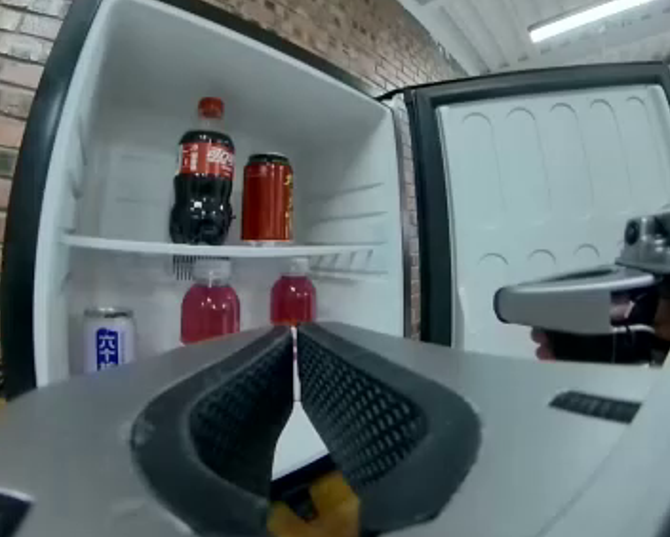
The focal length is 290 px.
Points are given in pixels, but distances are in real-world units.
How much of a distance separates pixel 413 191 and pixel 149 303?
1.266 ft

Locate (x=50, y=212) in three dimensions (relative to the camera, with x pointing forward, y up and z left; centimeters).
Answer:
(12.2, 2.1, 17.0)

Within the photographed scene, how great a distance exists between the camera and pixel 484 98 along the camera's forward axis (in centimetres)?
32.5

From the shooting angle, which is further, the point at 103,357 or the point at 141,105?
the point at 141,105

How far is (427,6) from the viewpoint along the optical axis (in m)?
1.574

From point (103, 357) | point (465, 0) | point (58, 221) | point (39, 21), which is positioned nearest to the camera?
point (58, 221)

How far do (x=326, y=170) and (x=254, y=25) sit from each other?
0.271m

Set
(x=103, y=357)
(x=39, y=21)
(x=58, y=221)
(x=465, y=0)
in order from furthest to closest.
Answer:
(x=465, y=0) → (x=39, y=21) → (x=103, y=357) → (x=58, y=221)

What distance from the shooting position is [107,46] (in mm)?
153

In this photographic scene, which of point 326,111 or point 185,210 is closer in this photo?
point 185,210

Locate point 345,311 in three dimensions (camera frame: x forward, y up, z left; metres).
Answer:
(0.454, -0.065, -0.016)

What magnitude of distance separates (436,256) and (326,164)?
232 millimetres

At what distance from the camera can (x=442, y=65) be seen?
1769mm

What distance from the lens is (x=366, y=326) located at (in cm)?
43.2

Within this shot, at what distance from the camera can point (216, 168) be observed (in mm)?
256

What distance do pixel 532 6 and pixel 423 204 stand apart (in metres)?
3.062

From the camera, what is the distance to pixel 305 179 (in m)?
0.494

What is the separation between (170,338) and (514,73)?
600 millimetres

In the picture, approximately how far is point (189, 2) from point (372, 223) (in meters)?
0.351

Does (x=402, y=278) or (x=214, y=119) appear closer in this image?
(x=214, y=119)

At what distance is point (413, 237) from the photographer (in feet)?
1.250

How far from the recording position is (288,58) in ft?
0.793

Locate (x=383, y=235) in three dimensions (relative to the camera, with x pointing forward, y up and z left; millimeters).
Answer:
(402, 44, -68)
